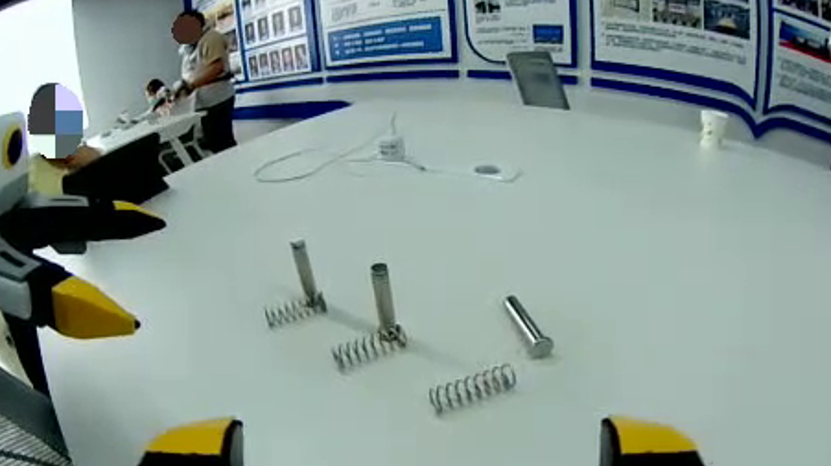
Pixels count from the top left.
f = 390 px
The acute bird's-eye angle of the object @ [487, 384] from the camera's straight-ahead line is 75 degrees.
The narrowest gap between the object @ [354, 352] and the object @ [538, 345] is 7.5 centimeters.
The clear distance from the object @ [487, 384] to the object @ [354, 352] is 4.8 centimeters.
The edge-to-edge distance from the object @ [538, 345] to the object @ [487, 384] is 1.5 centimeters.
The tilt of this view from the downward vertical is 62 degrees.
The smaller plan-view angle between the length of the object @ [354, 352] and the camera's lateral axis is 29 degrees.
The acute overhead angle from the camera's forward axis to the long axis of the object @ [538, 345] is 15 degrees.
